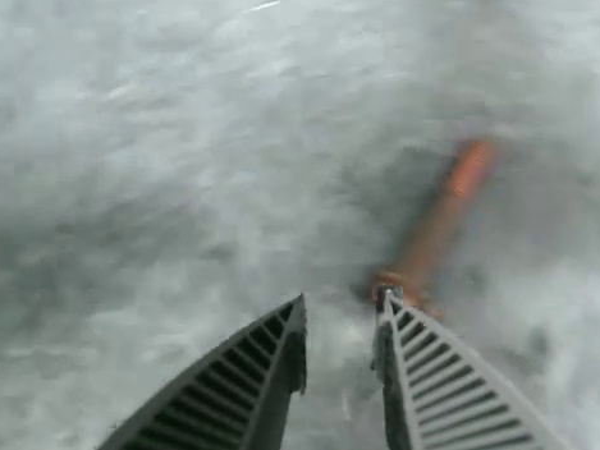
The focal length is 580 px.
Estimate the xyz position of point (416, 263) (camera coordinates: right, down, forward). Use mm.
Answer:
(38, 13, 188)

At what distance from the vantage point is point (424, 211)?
20.3 cm

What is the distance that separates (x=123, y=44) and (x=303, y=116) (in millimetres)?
64

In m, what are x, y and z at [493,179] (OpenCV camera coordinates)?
(0.072, -0.017, 0.210)

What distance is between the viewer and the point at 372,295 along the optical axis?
0.193 meters

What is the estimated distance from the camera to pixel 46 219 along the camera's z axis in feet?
0.596

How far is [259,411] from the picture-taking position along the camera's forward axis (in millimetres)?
95

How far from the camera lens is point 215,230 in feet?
0.621

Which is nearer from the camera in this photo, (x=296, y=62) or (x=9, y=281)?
(x=9, y=281)

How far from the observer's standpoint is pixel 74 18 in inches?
7.70

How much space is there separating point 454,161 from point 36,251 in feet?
0.465

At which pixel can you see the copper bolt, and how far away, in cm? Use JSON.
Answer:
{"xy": [440, 217], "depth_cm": 19.5}

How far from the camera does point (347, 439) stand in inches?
7.16

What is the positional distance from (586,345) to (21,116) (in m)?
0.205

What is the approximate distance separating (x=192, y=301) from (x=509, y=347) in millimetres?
109

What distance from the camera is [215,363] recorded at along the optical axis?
0.352 ft

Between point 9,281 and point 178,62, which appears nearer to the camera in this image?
point 9,281

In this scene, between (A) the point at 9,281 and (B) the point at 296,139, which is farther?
(B) the point at 296,139
